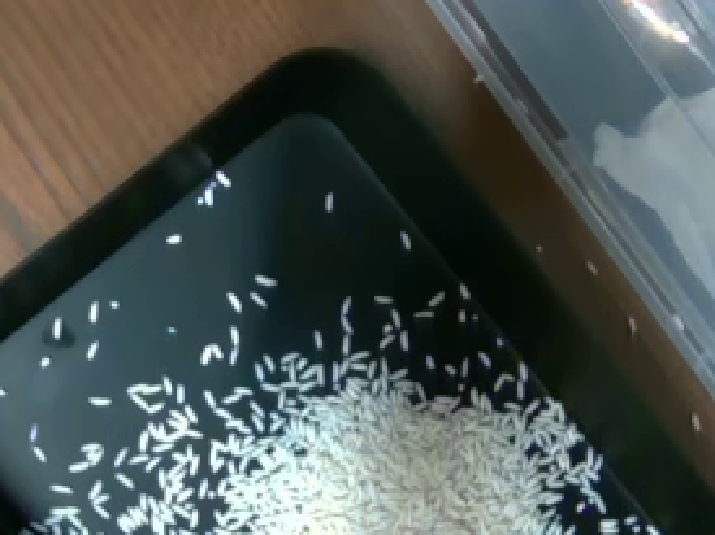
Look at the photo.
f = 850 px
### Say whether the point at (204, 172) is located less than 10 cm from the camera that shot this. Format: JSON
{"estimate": false}

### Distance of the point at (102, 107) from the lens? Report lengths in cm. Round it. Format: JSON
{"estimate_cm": 27}

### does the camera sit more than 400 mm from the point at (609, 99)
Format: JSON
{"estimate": false}

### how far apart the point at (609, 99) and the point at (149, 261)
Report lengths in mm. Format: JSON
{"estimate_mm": 155}

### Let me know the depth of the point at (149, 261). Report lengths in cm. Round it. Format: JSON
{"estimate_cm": 27}

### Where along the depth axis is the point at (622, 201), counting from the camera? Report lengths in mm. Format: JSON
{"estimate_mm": 302}

